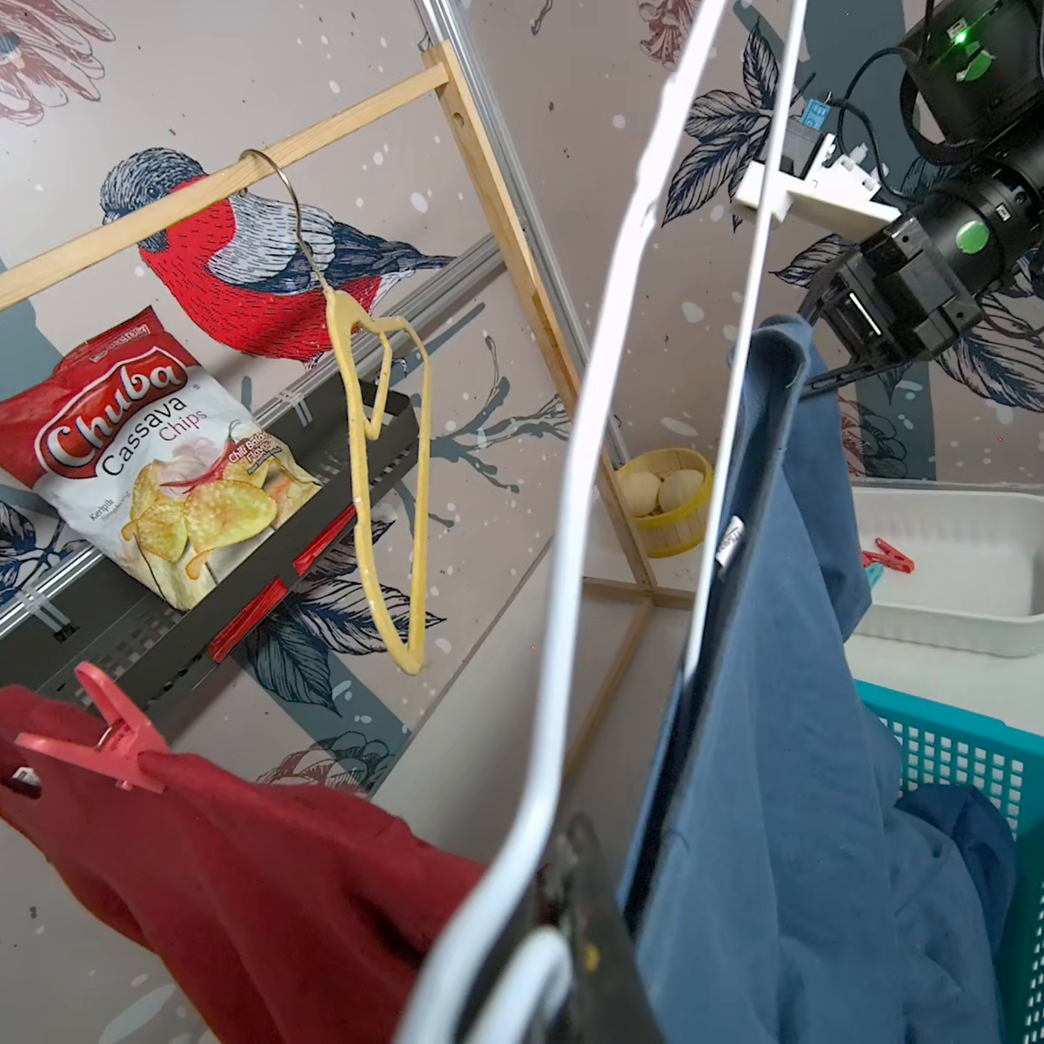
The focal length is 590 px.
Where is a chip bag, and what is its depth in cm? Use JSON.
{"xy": [128, 440], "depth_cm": 50.0}
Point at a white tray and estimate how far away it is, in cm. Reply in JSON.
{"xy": [1021, 538], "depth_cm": 61.1}
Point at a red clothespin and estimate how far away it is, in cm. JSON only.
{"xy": [133, 733], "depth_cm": 19.3}
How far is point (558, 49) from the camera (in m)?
0.717
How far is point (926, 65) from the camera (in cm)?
29.9
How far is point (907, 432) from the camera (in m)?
0.784
